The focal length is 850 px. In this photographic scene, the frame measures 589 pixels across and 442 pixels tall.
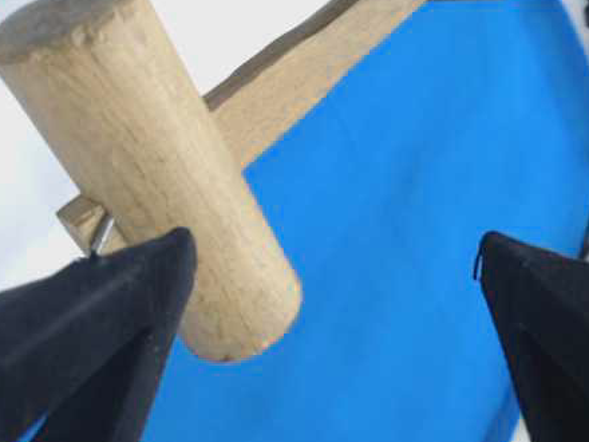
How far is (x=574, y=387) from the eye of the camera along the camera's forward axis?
0.134 m

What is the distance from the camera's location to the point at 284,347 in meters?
0.418

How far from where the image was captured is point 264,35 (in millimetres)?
436

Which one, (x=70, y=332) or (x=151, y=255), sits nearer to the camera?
(x=70, y=332)

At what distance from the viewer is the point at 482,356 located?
1.828 ft

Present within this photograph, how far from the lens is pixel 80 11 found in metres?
0.173

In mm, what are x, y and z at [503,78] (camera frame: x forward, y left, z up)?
(638, -158, 108)

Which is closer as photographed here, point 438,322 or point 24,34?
point 24,34

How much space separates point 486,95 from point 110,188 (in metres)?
0.469

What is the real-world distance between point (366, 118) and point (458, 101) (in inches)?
4.43

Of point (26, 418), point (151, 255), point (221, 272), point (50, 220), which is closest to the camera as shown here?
point (26, 418)

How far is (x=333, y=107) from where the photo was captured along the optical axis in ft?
1.564

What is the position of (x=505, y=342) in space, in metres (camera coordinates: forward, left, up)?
(0.155, -0.039, -0.022)

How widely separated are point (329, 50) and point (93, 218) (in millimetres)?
106

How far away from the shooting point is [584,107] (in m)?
0.727

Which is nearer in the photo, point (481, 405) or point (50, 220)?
point (50, 220)

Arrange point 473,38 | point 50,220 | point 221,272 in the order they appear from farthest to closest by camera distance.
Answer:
point 473,38
point 50,220
point 221,272

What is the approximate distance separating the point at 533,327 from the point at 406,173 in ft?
1.281

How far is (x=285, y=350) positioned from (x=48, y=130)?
0.831 feet

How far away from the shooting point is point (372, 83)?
20.01 inches

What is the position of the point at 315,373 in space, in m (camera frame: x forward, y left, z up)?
(0.433, -0.011, -0.077)

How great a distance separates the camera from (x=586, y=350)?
11.1 cm
